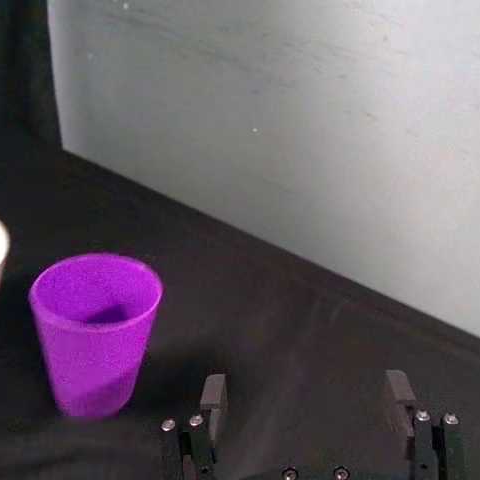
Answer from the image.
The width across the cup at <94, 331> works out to 5.8 cm.
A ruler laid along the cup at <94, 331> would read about 9.6 cm.
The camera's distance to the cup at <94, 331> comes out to 18.4 cm.
